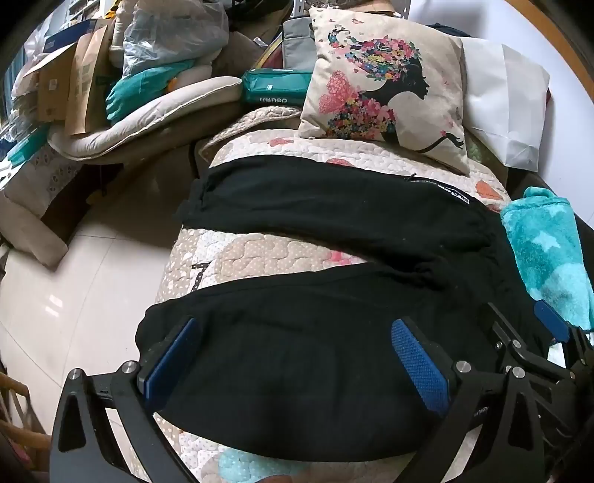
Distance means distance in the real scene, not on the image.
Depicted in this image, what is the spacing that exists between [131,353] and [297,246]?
563 millimetres

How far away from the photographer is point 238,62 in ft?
1.751

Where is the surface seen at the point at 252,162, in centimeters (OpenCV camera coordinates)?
(-6.7, -13.5, 32.9)

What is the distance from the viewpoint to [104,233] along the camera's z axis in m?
0.677

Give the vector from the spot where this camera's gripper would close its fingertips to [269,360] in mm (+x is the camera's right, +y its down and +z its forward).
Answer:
(-22, 57, 42)

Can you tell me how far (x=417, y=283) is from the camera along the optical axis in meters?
0.227

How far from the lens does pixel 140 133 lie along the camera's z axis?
35.9cm

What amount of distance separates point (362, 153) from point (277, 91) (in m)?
0.234

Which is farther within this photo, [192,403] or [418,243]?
[418,243]

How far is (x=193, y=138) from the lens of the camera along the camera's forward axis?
0.422m

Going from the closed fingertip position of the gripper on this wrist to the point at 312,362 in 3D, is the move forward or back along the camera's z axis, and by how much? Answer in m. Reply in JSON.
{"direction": "forward", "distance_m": 0.043}

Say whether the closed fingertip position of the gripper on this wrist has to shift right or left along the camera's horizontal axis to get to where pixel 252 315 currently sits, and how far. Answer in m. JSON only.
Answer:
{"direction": "left", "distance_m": 0.038}

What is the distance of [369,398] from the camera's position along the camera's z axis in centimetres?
15.4

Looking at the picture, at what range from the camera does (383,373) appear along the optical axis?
16.8cm

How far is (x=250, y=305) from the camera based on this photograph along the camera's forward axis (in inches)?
7.77

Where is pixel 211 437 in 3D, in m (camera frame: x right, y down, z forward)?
(-0.067, 0.148, 0.126)

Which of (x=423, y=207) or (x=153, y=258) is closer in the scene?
(x=423, y=207)

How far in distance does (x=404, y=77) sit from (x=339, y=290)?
40.6 cm

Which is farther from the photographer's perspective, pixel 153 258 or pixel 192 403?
pixel 153 258

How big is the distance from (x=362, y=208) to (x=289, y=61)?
0.619m

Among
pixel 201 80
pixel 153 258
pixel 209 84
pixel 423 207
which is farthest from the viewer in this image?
pixel 153 258

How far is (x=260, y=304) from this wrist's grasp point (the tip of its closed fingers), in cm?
7.7

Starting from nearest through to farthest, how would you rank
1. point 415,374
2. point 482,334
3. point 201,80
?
point 415,374, point 482,334, point 201,80

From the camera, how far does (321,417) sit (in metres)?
0.144

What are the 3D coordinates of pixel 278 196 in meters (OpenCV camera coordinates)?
(-0.023, -0.069, 0.289)

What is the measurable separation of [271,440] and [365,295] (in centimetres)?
15.8

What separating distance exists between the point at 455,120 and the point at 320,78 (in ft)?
0.958
